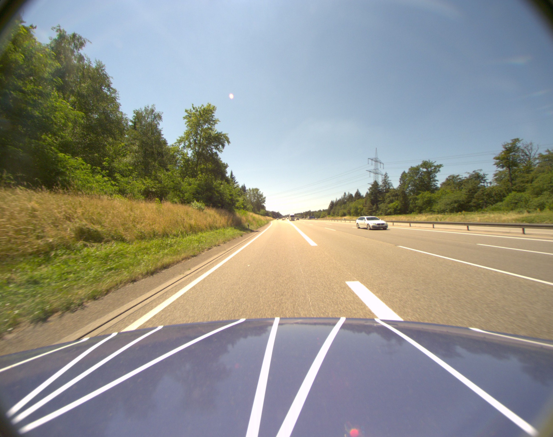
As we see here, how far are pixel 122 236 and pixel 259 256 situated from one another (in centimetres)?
525

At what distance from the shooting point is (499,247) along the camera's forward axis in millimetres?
9099

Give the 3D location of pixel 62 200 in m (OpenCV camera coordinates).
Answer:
(-7.55, -0.70, 6.83)

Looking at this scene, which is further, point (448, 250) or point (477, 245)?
point (477, 245)

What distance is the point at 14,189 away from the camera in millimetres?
7565

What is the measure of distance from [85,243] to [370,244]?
1224 cm

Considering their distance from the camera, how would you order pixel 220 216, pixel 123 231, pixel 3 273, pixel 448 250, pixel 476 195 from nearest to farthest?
pixel 3 273, pixel 123 231, pixel 448 250, pixel 220 216, pixel 476 195

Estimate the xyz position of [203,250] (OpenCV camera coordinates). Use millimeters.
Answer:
(-3537, 1440, 9324)

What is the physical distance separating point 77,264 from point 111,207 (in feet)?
14.8

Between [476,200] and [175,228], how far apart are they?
86.4 metres

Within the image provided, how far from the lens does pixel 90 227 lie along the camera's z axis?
22.0ft

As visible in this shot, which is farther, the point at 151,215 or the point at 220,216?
the point at 220,216

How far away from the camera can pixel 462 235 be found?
46.9 ft

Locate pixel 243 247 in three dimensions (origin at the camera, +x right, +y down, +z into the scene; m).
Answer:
(-2.00, 1.56, 11.44)

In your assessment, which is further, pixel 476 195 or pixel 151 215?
pixel 476 195

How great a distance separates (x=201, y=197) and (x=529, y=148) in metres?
103

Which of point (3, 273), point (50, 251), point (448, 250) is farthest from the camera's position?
point (448, 250)

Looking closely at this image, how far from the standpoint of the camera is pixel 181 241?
9.74 m

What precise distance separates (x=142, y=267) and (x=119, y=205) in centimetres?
529

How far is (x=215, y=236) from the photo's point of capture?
542 inches

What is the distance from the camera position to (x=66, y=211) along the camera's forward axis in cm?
648

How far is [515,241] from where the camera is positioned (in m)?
10.9

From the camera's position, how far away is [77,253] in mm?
5277
